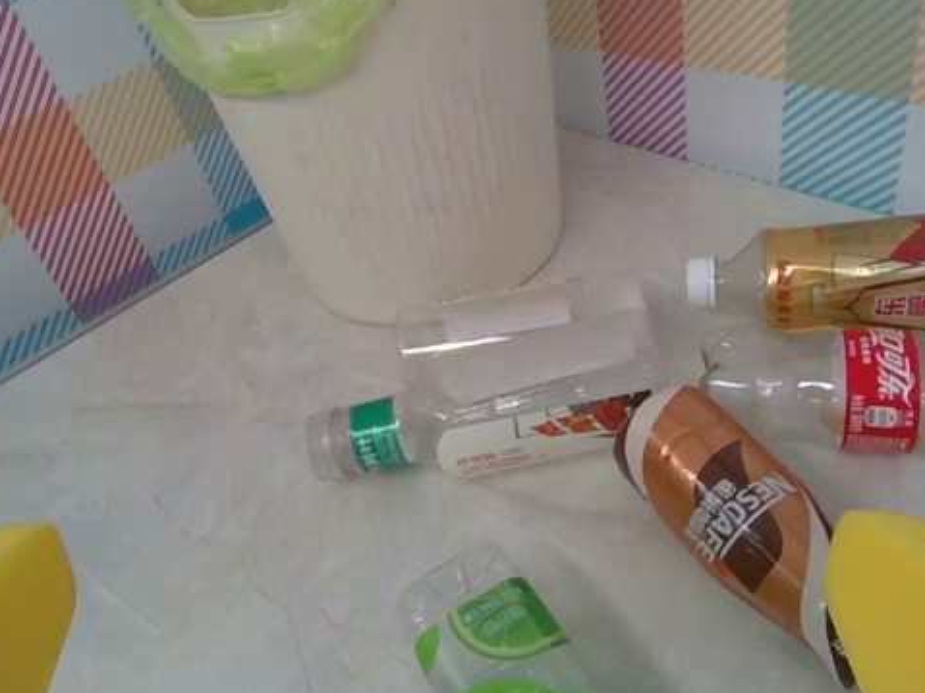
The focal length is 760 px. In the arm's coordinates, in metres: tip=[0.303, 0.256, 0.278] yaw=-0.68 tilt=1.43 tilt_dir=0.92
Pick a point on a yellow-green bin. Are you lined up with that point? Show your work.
Yellow-green bin: at (385, 95)
Where the gripper would land if lowered vertically: below the picture
Gap right in the picture ≈ -0.045 m
Gap up in the picture ≈ 0.360 m
Picture right, in the arm's axes = (cos(yaw), sin(yaw)) = (cos(-0.68), sin(-0.68)) = (0.778, -0.629)
Picture up, in the arm's axes = (-sin(yaw), cos(yaw)) = (0.629, 0.778)
Move = gap right × picture right + gap up × picture up = -0.045 × (0.778, -0.629) + 0.360 × (0.629, 0.778) = (0.191, 0.308) m
Goal = tip + move = (0.303, 0.256) + (0.191, 0.308) = (0.494, 0.564) m
Length of the move = √(0.191² + 0.308²) = 0.362 m
Lined up (within 0.02 m)? 0.362 ≥ 0.02, so no
